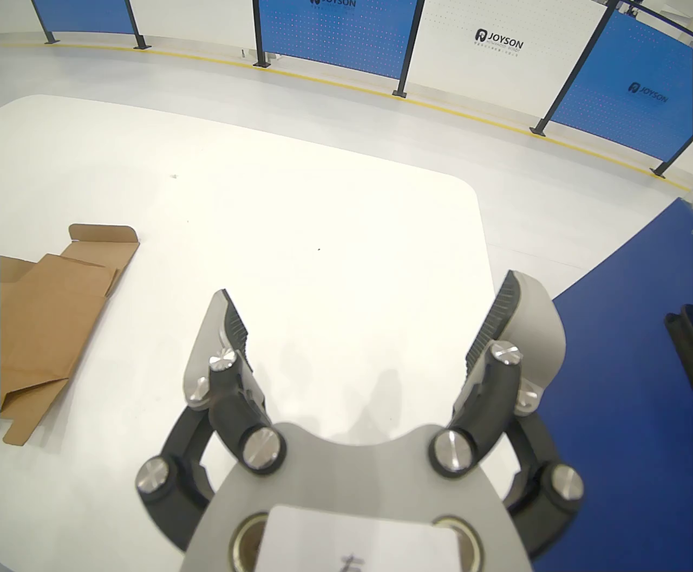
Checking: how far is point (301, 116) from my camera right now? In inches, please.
Roughly 80 inches from the viewpoint.
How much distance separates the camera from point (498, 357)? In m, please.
0.08 metres or so.
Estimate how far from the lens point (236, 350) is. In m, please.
Around 0.09 metres.
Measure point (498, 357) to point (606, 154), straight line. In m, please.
They're about 3.55 metres apart.
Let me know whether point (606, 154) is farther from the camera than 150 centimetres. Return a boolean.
true
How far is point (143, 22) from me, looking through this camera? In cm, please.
That's 242 centimetres.
